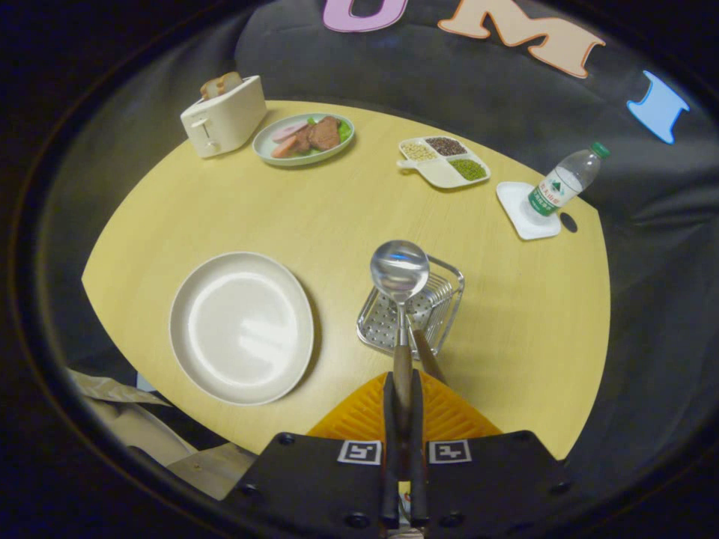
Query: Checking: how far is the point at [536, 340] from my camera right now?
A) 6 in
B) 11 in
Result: B)
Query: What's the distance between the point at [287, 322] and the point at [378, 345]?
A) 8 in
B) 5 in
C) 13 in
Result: B)
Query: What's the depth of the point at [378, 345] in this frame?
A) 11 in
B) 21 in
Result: A)
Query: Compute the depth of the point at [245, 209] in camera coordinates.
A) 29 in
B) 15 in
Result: B)
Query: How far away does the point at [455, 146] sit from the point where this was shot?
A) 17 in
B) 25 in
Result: A)
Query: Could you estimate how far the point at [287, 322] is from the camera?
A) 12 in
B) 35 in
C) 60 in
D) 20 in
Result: A)
